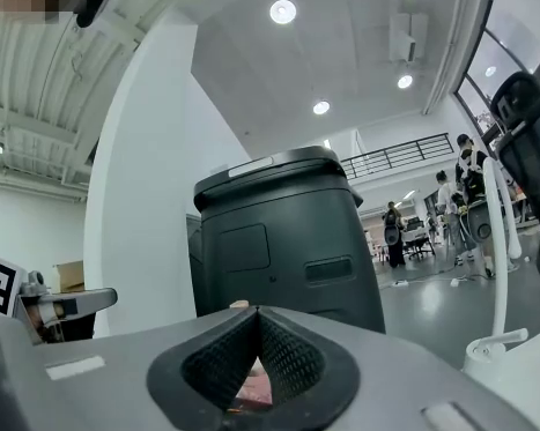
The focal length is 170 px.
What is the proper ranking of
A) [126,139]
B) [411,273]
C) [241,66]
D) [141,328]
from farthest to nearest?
[241,66]
[411,273]
[126,139]
[141,328]

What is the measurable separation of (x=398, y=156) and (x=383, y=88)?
82.05 inches

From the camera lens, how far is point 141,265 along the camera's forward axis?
0.337 metres

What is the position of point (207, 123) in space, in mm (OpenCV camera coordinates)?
(-969, -1471, 2472)

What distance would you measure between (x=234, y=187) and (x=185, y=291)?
345 millimetres

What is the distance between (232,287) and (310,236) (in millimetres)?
264

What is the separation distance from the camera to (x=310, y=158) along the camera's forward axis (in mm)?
448

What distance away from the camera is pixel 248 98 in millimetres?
4179

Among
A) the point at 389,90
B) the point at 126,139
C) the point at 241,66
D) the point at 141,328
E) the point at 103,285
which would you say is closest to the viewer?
the point at 103,285

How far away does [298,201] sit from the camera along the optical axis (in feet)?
1.595

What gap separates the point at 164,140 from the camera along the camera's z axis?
47.9 cm

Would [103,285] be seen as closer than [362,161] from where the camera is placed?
Yes

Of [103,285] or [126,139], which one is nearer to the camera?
[103,285]

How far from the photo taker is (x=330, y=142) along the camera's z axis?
17.594 ft

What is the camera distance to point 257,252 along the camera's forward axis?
47.6 centimetres

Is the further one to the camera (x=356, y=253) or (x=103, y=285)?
(x=356, y=253)

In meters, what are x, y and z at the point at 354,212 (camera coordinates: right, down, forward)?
(0.241, -0.010, 0.475)

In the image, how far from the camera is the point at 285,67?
357.8 centimetres

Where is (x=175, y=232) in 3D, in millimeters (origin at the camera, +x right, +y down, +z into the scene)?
(-268, 49, 452)

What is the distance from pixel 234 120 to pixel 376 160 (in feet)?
14.965

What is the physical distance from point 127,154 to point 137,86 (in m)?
0.266

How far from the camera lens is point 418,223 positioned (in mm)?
3742

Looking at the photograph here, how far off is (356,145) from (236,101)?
399.8 centimetres
